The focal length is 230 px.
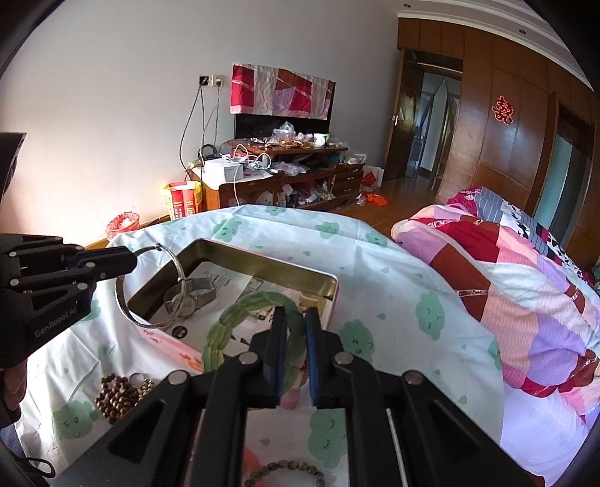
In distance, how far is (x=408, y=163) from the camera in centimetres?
339.7

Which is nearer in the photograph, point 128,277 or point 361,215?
point 128,277

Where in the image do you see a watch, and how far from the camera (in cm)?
[191, 295], 23.4 cm

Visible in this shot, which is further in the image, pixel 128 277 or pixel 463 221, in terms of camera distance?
pixel 463 221

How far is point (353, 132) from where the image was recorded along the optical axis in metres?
2.147

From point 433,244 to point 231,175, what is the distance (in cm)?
99.2

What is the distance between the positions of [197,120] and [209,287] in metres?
1.405

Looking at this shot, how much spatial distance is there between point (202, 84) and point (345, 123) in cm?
146.8

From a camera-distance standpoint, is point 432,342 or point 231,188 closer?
point 432,342

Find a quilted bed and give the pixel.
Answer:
(524, 280)

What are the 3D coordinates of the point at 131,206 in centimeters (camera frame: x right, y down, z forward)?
(-106.3, -32.1, 122.1)

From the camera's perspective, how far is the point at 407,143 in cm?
300.2

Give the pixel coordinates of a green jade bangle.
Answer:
[225,325]

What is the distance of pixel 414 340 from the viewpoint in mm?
236

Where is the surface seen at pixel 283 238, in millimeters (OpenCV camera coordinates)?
(-15, -28, 387)

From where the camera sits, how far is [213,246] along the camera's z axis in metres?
0.296

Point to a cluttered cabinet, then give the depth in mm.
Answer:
[285,176], 1416 mm

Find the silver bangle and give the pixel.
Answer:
(124,303)

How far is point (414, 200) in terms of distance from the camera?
101.63 inches

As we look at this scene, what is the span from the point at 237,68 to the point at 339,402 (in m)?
1.549

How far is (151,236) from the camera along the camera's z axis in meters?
0.345

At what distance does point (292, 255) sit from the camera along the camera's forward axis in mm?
357
